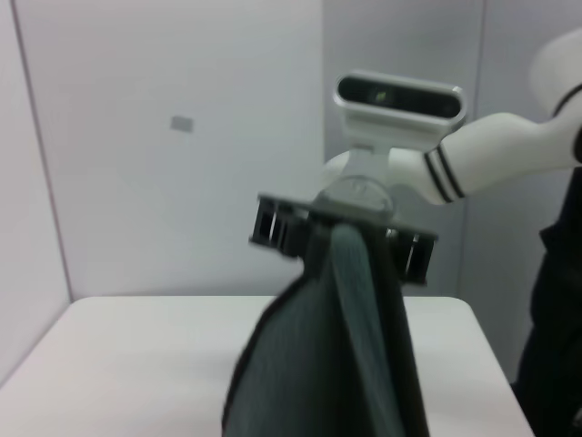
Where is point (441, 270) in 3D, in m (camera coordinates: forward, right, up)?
(1.551, 0.436, -0.139)

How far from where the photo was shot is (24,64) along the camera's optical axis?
72.3cm

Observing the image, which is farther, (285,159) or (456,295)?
(456,295)

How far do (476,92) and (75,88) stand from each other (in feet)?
3.202

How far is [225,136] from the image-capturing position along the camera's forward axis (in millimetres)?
791

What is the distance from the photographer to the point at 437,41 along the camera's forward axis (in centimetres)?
132.3

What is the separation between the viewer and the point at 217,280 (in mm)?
870

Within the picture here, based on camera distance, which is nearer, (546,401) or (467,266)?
(546,401)

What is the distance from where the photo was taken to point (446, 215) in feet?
4.873

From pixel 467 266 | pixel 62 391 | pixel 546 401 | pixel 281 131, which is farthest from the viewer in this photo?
pixel 467 266

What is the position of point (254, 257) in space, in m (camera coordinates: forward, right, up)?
(0.859, -0.048, -0.056)

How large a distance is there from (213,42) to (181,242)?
296 millimetres

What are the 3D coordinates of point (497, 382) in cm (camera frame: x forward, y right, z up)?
(63.9, 24.3, -18.5)

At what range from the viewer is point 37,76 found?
733mm

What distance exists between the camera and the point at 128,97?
76.0 centimetres

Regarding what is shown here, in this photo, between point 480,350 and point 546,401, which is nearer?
point 480,350

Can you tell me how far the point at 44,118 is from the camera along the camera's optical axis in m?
0.754

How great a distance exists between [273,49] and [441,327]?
17.35 inches

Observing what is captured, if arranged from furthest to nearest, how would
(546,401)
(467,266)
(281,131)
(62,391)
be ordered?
(467,266)
(546,401)
(281,131)
(62,391)

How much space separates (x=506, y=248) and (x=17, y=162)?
4.127 feet

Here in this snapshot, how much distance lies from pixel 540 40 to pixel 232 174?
0.899m

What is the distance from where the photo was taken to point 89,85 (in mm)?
748

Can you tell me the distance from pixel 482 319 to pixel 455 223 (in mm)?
326
